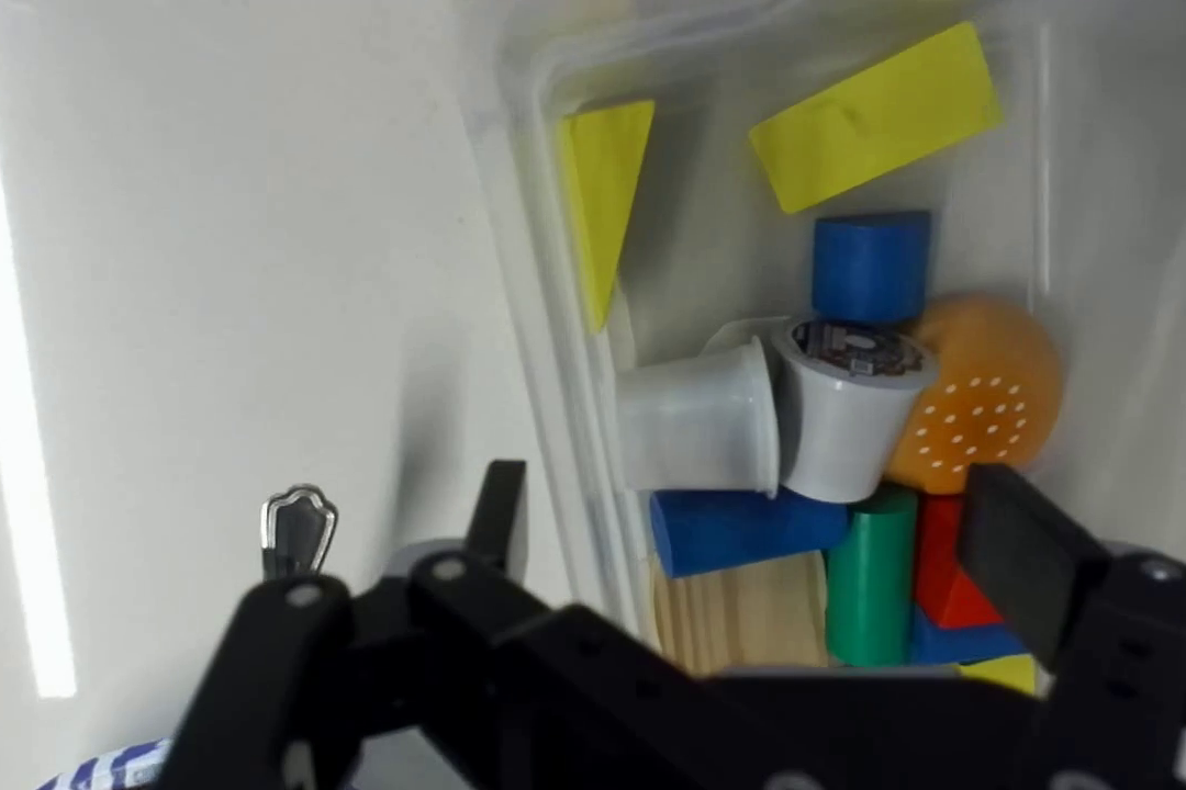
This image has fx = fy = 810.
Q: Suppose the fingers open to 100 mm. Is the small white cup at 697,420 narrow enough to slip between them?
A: yes
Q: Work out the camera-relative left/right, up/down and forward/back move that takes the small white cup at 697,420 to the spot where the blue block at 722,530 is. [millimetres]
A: 9 mm to the right, then 35 mm down, then 13 mm forward
